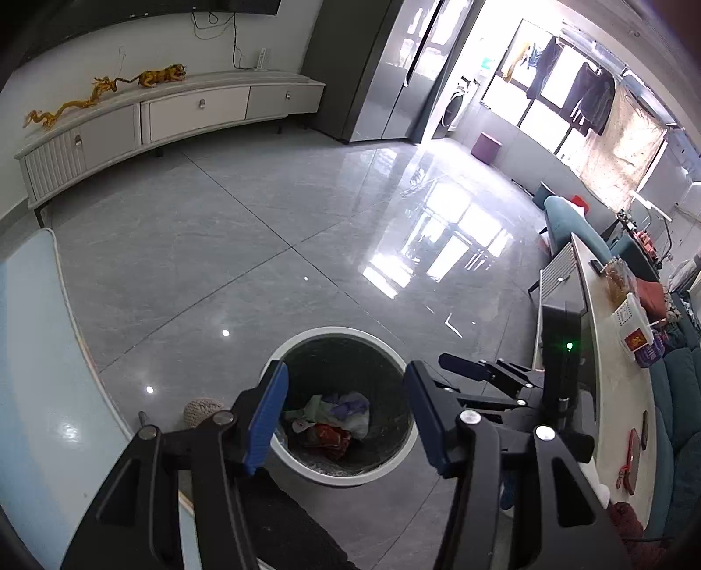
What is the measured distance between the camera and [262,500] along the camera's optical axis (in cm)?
26.0

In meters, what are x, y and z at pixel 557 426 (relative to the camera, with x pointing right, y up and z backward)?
(0.140, -0.087, -0.122)

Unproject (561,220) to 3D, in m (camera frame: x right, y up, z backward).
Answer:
(1.424, 0.498, -1.320)

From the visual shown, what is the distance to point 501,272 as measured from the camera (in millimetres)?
1268

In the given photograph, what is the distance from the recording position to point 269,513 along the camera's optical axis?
23.4 centimetres

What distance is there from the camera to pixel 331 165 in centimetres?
136.8

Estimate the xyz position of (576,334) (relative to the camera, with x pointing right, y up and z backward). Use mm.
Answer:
(142, -24, -120)

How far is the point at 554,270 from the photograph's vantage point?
95.9cm

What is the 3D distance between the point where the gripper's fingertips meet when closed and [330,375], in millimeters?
391

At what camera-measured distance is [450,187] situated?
175.2cm

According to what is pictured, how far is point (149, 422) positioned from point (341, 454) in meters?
0.44

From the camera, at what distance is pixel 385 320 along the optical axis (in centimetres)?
83.5

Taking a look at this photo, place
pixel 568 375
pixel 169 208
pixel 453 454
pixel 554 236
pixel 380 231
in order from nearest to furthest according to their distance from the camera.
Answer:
pixel 453 454 → pixel 568 375 → pixel 169 208 → pixel 380 231 → pixel 554 236

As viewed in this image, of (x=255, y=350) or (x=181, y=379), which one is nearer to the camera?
(x=181, y=379)

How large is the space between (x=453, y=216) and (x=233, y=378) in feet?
4.65

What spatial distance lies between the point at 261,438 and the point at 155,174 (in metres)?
1.36

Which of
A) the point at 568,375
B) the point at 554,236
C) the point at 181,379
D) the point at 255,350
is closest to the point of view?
the point at 568,375

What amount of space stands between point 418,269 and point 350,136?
111.0 centimetres

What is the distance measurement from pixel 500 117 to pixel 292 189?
3224 millimetres

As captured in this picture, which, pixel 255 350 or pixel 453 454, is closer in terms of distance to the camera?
pixel 453 454

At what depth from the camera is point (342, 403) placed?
19.78 inches

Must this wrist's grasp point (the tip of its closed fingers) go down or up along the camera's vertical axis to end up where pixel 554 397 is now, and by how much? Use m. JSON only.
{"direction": "down", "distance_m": 0.033}

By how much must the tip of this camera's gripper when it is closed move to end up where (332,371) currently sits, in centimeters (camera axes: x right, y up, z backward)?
(-2.7, -10.9, -36.5)

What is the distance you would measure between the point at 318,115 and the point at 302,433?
6.217 feet

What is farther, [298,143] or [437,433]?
[298,143]

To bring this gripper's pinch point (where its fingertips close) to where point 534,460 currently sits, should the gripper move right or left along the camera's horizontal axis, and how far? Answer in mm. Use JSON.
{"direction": "right", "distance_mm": 58}

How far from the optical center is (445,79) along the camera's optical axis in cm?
162.9
